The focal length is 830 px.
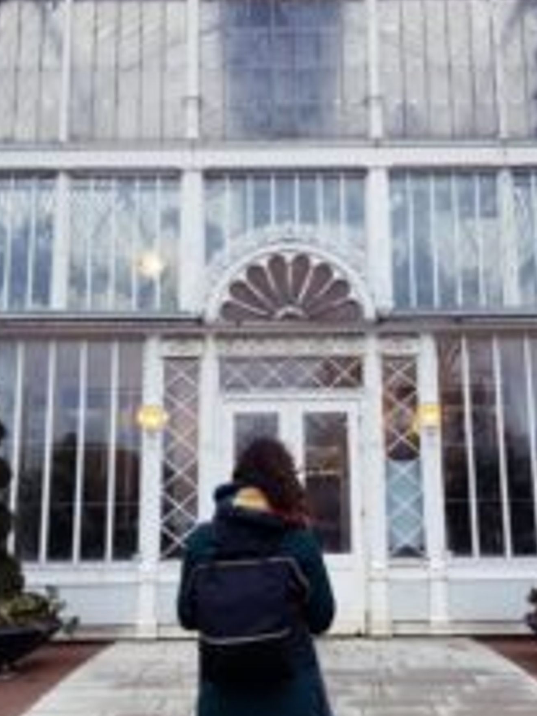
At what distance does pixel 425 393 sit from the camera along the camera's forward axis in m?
12.3

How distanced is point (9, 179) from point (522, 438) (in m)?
9.43

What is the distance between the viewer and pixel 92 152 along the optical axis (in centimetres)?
1419

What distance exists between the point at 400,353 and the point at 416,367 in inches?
12.9

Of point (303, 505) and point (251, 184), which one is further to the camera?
point (251, 184)

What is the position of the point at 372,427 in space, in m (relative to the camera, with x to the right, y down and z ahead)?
(1.53, 1.03, 12.16)

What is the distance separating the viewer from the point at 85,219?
14.1 meters

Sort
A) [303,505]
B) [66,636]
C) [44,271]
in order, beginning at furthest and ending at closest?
[44,271] > [66,636] > [303,505]

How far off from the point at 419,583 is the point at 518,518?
173 centimetres

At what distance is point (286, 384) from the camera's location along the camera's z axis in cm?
1234

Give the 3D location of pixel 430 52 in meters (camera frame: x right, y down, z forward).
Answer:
(2.89, -5.44, 14.80)

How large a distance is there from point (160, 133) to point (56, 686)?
9521 mm

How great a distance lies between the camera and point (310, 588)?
2.69 metres

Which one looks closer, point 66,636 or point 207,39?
point 66,636

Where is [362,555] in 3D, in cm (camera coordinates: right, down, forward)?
(136, 283, 1183)

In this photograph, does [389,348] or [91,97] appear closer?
[389,348]

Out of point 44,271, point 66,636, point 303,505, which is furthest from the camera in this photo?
point 44,271

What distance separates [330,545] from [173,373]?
3.42 meters

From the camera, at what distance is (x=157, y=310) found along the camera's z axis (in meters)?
13.2

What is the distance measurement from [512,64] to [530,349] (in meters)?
5.61

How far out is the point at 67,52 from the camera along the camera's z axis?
1483 cm

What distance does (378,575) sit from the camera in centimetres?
1170

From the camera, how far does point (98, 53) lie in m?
14.9
